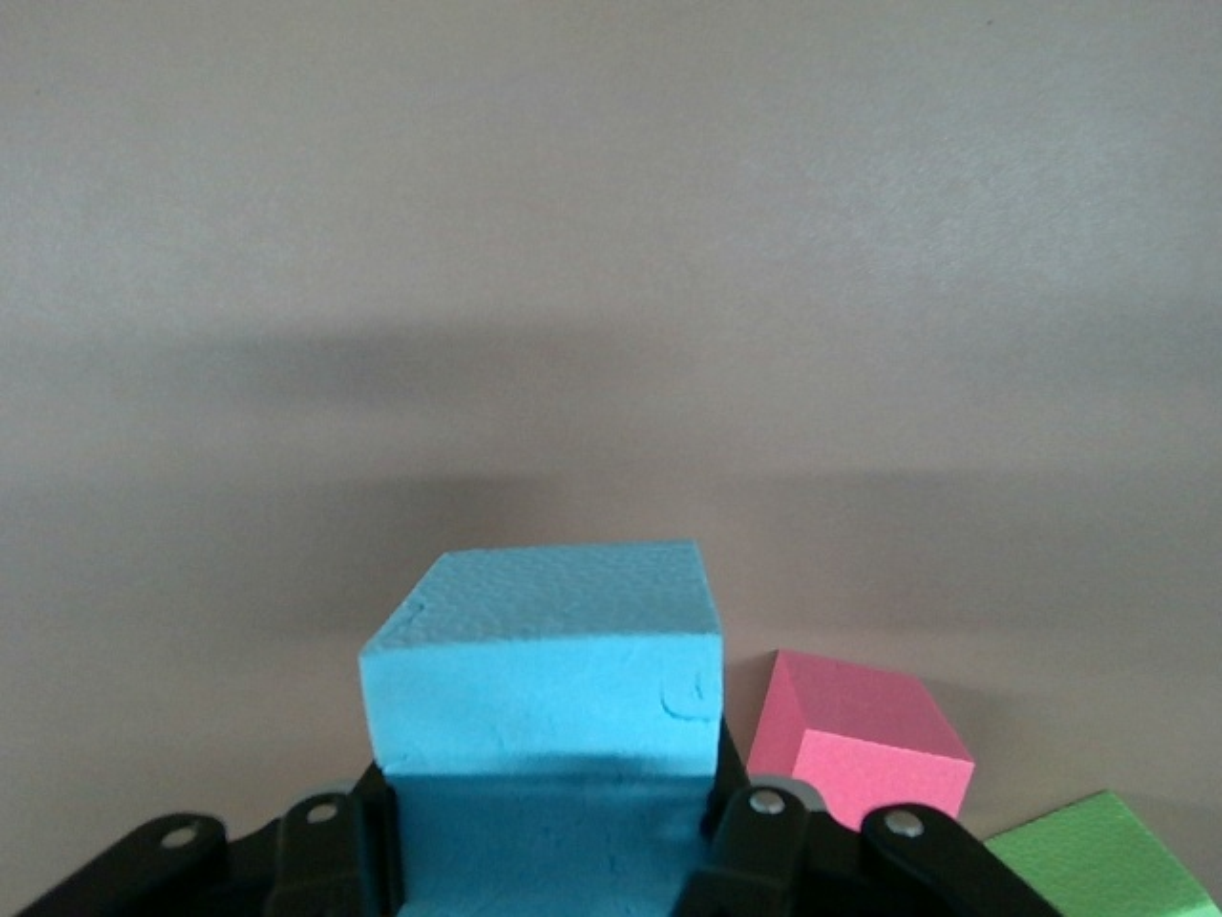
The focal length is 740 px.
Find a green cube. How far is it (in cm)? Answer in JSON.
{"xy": [1089, 854], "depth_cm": 29.3}
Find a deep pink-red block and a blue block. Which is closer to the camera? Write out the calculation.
Deep pink-red block: at (863, 734), depth ≈ 25.9 cm
Blue block: at (541, 682), depth ≈ 11.3 cm
Depths: 11.3 < 25.9
Answer: blue block
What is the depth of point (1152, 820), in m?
0.317
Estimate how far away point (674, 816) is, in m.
0.116
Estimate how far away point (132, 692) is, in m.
0.332
